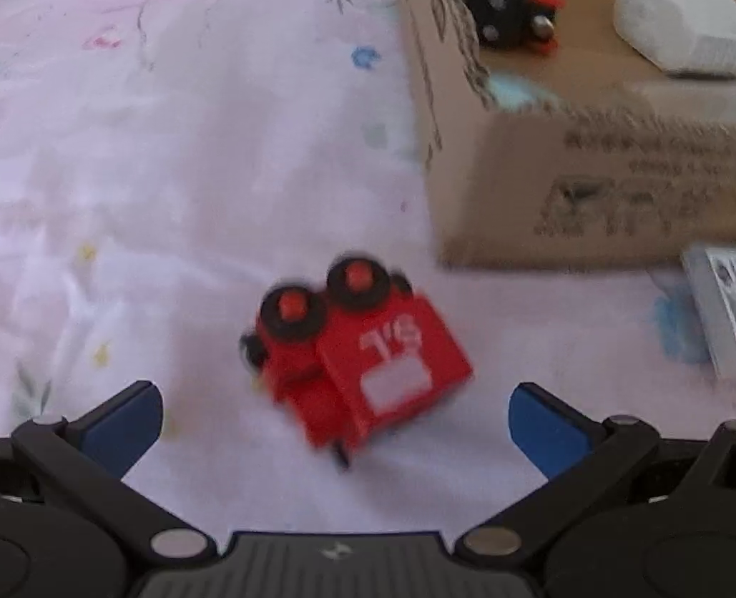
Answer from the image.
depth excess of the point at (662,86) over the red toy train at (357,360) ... 2.6cm
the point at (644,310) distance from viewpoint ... 19.0cm
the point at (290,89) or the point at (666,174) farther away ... the point at (290,89)
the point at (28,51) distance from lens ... 23.7cm
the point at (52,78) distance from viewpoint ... 22.5cm
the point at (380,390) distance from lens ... 13.9cm
